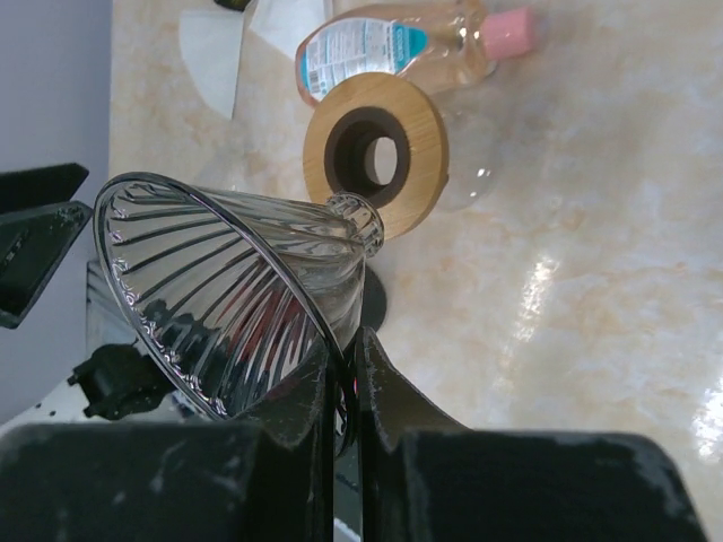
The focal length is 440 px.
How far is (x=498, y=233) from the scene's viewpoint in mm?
375

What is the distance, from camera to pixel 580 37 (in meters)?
0.32

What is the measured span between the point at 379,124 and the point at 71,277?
736 mm

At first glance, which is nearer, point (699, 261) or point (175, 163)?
point (699, 261)

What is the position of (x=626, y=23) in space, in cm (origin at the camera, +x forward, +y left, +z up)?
(30.2, -18.3, 17.3)

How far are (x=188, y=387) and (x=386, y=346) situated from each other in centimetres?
29.9

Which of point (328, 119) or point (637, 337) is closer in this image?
point (328, 119)

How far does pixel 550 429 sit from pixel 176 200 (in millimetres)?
356

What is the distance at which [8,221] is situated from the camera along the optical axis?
25.3 cm

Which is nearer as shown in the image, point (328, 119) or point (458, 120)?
point (328, 119)

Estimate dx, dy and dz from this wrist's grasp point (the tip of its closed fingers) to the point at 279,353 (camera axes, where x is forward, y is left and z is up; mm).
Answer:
(33, 30, -12)

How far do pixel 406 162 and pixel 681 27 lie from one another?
211 millimetres

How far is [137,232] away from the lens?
0.515 feet

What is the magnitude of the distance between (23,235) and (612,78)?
15.77 inches

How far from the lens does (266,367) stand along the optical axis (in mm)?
181

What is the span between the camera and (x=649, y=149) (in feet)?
1.01

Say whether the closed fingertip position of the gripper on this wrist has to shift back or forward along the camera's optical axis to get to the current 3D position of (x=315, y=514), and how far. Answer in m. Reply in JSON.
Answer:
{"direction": "back", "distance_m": 0.093}

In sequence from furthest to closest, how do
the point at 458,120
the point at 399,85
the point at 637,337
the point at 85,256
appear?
the point at 85,256 → the point at 458,120 → the point at 637,337 → the point at 399,85

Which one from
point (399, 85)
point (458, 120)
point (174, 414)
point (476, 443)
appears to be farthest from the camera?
point (174, 414)

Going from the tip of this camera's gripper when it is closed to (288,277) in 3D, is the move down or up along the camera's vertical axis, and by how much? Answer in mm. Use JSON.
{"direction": "up", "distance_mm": 19}

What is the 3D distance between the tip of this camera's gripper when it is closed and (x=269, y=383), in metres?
0.05

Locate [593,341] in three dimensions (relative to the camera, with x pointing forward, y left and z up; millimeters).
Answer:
(347, -183, -53)

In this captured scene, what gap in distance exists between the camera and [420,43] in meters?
0.33

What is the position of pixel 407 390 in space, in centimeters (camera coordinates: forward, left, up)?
(9.1, -0.9, -2.4)

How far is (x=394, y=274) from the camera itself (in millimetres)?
439

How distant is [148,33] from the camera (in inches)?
23.17

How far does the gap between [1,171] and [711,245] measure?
2.763 ft
